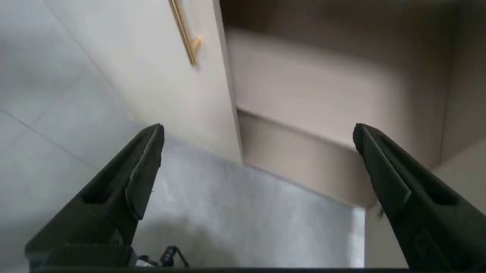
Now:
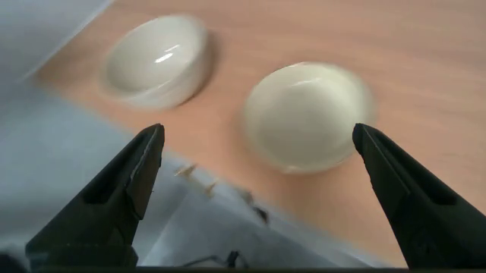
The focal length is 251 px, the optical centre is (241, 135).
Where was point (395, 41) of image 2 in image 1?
out of view
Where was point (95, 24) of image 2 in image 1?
out of view
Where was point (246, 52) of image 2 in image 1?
out of view
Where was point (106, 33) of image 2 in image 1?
out of view
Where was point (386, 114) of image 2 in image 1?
out of view
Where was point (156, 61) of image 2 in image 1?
out of view
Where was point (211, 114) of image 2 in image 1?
out of view
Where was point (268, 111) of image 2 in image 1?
out of view
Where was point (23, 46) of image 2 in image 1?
out of view
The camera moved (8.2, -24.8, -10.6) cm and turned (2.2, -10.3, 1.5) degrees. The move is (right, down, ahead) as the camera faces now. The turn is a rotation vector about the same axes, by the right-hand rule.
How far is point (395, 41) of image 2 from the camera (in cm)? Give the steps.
Match in image 1: out of view, so can't triangulate
Estimated depth ≈ 33.6 cm
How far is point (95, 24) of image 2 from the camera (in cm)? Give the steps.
Match in image 1: out of view, so can't triangulate
Estimated depth ≈ 54.6 cm
